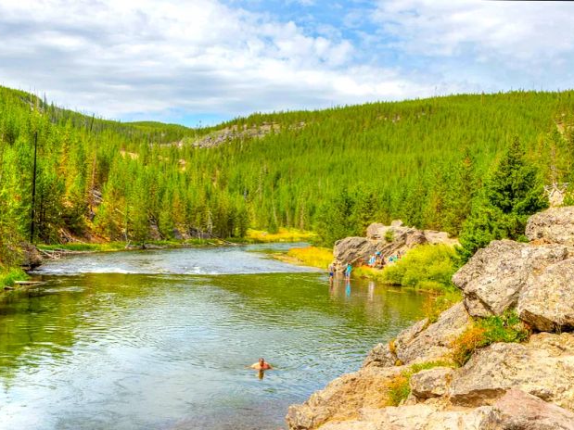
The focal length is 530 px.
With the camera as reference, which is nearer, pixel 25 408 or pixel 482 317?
pixel 482 317

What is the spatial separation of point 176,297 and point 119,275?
18765mm

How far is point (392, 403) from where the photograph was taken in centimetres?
2094

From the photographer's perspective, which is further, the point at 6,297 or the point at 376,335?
the point at 6,297

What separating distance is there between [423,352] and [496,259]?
219 inches

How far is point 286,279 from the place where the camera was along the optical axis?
78.3 m

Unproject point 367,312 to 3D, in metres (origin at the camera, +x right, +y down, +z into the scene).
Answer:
(8.26, 10.04, 54.98)

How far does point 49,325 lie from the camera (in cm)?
4413

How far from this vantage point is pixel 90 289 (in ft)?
204

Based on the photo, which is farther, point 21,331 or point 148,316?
point 148,316

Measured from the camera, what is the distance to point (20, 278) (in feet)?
211

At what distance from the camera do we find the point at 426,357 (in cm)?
2284

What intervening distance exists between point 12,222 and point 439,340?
181 feet

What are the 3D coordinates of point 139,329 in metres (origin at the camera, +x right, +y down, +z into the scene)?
(-12.42, 9.65, 44.60)

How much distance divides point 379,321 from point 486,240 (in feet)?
40.2

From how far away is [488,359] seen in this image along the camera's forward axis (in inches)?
712

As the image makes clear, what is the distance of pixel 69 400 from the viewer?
2828 cm

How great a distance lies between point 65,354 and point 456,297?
2613cm

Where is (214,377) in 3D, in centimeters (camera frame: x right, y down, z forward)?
(-450, 1012, 3307)

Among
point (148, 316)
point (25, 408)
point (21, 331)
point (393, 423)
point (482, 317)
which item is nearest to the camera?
point (393, 423)

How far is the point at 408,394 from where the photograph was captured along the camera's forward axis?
67.0 ft

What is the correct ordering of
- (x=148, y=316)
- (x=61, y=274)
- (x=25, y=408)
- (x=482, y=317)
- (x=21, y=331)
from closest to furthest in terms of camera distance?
1. (x=482, y=317)
2. (x=25, y=408)
3. (x=21, y=331)
4. (x=148, y=316)
5. (x=61, y=274)

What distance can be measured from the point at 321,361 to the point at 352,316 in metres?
16.1
